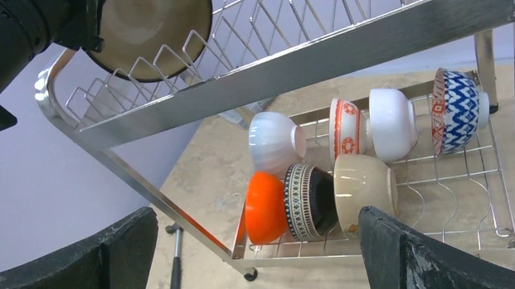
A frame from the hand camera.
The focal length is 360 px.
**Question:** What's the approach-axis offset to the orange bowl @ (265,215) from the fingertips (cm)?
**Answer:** approximately 19.1 centimetres

